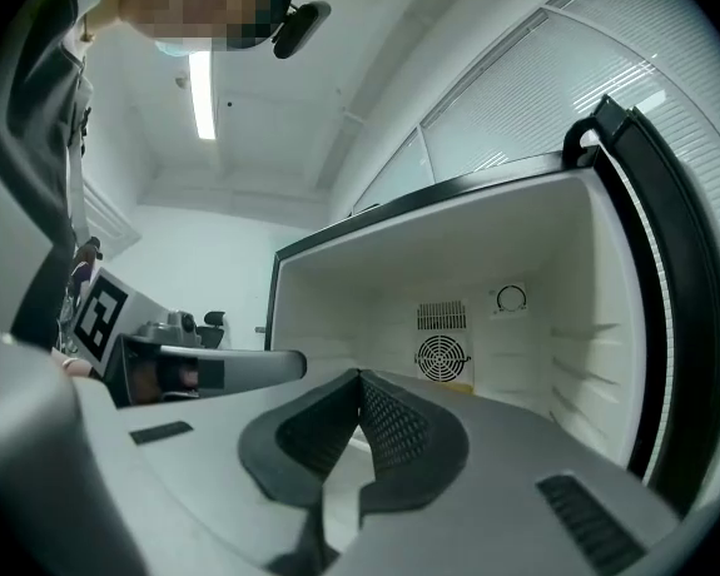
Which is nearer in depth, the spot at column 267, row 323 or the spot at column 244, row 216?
the spot at column 267, row 323
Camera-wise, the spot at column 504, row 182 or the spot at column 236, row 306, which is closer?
the spot at column 504, row 182
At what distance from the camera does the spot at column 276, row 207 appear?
approximately 258.5 cm
